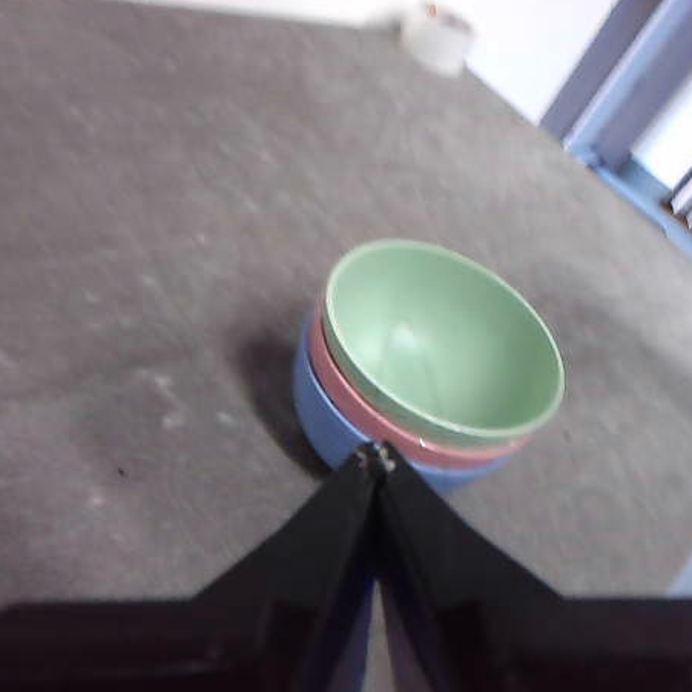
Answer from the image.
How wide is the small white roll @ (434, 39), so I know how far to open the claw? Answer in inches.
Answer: Something like 4.8 in.
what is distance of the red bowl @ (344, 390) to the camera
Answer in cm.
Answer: About 35.9 cm from the camera.
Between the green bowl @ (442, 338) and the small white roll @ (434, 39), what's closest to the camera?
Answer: The green bowl, it seems.
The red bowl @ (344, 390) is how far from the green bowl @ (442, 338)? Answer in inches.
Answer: It comes to 5.7 in.
